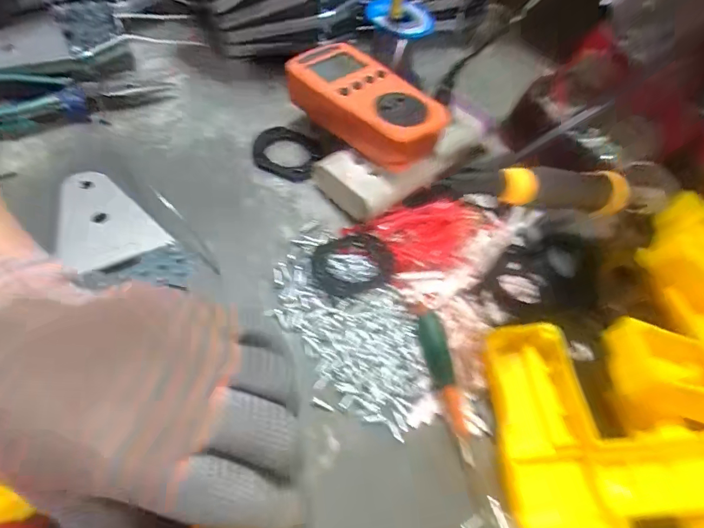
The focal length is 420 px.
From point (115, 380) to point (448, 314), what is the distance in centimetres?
19.7

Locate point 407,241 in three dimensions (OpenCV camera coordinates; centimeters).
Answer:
(4.1, -1.7, 30.9)

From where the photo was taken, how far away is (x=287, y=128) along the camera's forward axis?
1.195 ft

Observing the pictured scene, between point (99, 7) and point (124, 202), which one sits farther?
point (99, 7)

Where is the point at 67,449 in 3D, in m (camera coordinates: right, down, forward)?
(-0.091, 0.060, 0.133)

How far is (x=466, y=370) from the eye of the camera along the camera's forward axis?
26.5cm

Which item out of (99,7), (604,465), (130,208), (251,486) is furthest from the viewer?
(99,7)

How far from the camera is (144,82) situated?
35.2cm

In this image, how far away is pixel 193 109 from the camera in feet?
1.175

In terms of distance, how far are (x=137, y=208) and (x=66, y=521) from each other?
0.608 feet

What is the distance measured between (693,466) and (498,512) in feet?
0.344

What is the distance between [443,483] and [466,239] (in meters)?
0.168

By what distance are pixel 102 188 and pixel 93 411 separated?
7.81 inches

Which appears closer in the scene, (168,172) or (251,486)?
(251,486)

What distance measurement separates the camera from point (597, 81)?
1.375 feet

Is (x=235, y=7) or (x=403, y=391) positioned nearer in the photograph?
(x=403, y=391)

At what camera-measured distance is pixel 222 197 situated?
30.8 cm

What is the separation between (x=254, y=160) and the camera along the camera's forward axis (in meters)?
0.340

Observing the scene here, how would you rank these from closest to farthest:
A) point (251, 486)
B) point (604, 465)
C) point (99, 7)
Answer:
point (251, 486), point (604, 465), point (99, 7)

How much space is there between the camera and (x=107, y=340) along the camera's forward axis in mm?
152

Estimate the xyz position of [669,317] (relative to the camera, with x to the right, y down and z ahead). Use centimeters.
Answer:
(22.6, 3.8, 29.5)

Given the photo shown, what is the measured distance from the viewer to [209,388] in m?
0.147

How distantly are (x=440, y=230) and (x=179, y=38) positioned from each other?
0.317 metres
